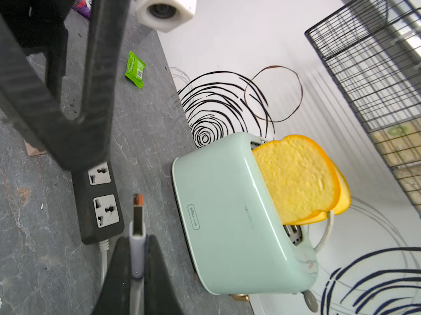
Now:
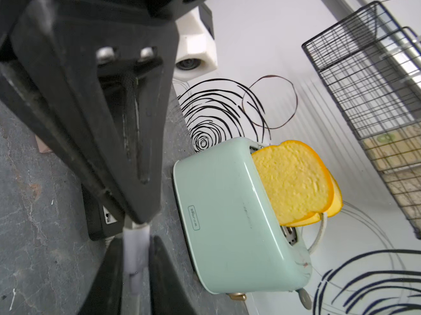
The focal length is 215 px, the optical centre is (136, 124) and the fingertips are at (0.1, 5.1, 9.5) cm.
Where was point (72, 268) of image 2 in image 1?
[64, 274]
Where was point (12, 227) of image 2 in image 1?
out of view
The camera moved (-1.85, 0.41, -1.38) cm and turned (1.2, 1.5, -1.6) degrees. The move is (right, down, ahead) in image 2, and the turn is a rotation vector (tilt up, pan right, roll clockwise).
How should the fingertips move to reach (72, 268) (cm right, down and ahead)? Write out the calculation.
Match in image 1: (64, 274)
Lens distortion: small
Without the rotation = (64, 274) rotated by (-1.2, -1.5, 1.6) degrees = (52, 280)
Disparity in x = 52 − 72 = -20 px
Pixels from centre = 52 − 136 = -84 px
Depth = (focal length × move right − pixels from centre × move ahead) / disparity = (215 × (-1.85) − (-84) × (-1.38)) / (-20) = (-397.75 − 115.92) / (-20) = -513.67 / (-20) = 25.7 cm
Right of the camera ≈ -7.6 cm
Down from the camera ≈ 16.1 cm
From the fingertips = (right, down, depth) − fingertips = (-7.6, 16.1, 25.7) − (0.1, 5.1, 9.5) = (-7.7, 11.0, 16.2) cm
Would closing now pinch that exact spot? no
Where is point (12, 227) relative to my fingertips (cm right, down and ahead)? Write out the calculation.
Match in image 1: out of view, so can't triangulate
Estimated depth ≈ 22.9 cm
Right of the camera ≈ -13.1 cm
Down from the camera ≈ 10.3 cm
From the fingertips = (right, down, depth) − fingertips = (-13.1, 10.3, 22.9) − (0.1, 5.1, 9.5) = (-13.2, 5.2, 13.4) cm
Would closing now pinch that exact spot? no
